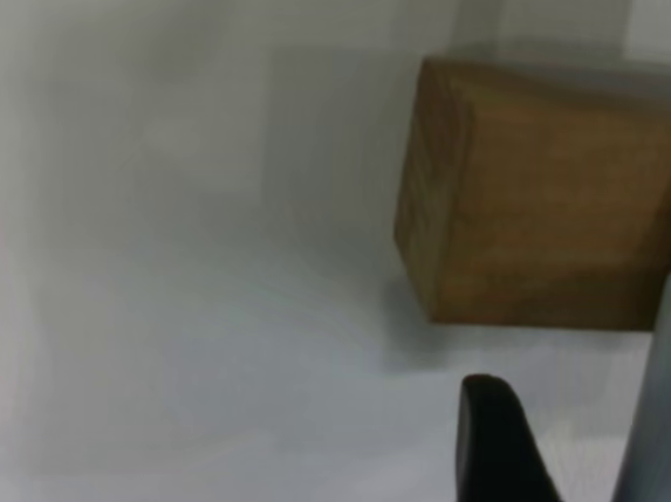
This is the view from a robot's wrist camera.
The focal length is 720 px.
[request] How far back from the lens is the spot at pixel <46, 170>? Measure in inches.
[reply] Approx. 5.1 inches
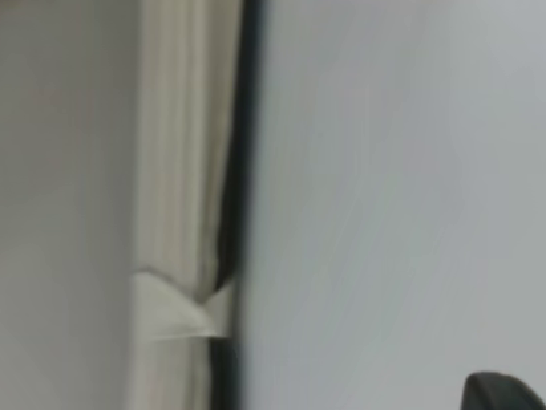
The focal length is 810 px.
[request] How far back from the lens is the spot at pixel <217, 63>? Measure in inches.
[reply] Approx. 45.8 inches
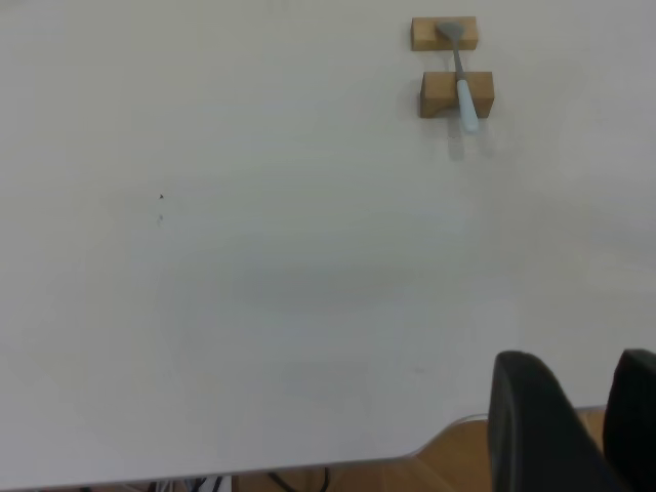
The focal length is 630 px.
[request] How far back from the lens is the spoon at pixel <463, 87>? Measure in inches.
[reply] Approx. 21.9 inches
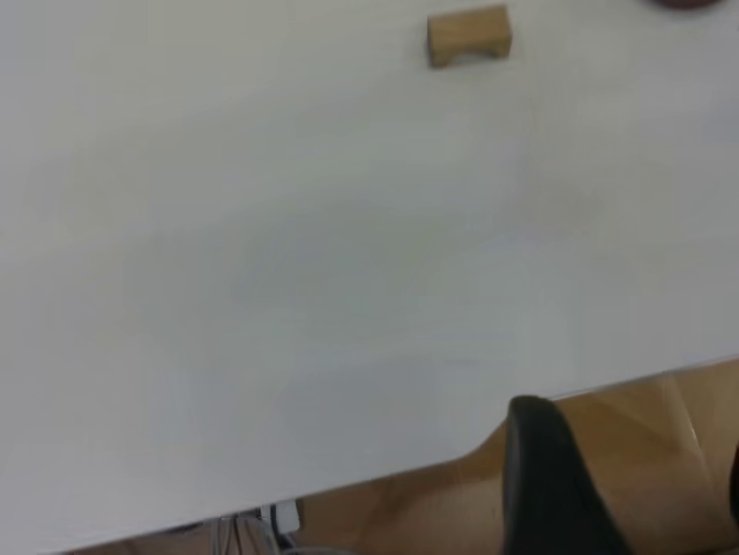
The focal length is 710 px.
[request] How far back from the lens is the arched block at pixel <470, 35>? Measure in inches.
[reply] Approx. 21.7 inches
